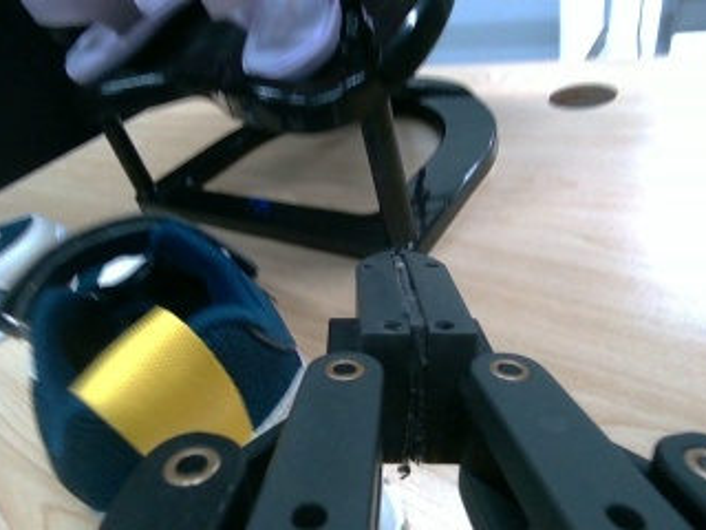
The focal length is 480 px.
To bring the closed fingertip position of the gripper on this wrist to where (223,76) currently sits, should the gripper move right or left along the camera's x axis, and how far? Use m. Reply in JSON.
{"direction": "left", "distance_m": 0.077}

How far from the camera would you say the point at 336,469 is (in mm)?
53

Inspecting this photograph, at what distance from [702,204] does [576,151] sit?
89 millimetres

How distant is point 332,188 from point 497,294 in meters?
0.166

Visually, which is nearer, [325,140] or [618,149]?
[618,149]

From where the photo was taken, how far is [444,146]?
13.36 inches

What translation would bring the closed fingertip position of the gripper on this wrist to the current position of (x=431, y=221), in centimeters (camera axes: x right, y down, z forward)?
(3.5, -3.1, 16.0)

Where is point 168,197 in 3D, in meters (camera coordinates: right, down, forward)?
(-0.148, -0.054, 0.385)

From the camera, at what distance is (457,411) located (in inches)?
3.05

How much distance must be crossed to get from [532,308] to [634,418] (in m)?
0.064

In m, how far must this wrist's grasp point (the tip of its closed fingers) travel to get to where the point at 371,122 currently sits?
0.130

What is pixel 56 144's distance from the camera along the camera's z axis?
44.21 inches

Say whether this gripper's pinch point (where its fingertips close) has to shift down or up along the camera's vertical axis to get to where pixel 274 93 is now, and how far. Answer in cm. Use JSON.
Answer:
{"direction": "up", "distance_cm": 8.5}

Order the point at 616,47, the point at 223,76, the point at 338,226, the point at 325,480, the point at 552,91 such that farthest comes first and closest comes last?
the point at 616,47
the point at 552,91
the point at 338,226
the point at 223,76
the point at 325,480

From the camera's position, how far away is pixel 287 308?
0.263 m

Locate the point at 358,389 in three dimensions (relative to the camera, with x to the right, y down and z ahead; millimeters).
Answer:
(1, 17, 67)

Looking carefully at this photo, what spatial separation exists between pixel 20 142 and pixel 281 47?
110.6 centimetres

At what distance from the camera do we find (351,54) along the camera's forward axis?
20.5 centimetres

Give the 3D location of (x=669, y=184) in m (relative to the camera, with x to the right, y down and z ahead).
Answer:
(0.178, -0.045, 0.267)

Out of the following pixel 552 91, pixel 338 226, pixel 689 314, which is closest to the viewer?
pixel 689 314

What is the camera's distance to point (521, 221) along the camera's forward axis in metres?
0.272

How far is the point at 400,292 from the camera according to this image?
9.2 centimetres

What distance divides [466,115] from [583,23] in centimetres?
178.1

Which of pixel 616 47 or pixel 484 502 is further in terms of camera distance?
pixel 616 47

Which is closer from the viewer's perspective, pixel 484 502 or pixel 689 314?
pixel 484 502

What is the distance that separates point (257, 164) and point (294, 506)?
1.313ft

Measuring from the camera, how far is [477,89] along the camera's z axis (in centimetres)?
43.9
